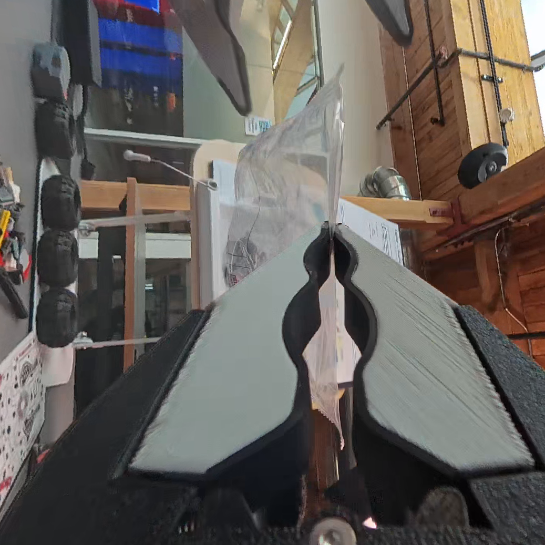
Input: What margin of depth does the surface at (473, 281) have over the surface at (314, 313)?
[A] 263.0in
[B] 141.3in
Output: B
Input: which is deeper the surface at (392, 229) or the sticker sheet at (7, 420)
[A] the sticker sheet at (7, 420)
[B] the surface at (392, 229)
Output: B
Input: For this image, is the camera closer to the surface at (42, 430) or not, when compared with the surface at (196, 54)?
[A] No
[B] Yes
Output: B
Input: What's the as-the-crow-flies distance from the surface at (392, 229) to the sticker sheet at (7, 420)?
[A] 11.8in
[B] 25.4in
Output: B
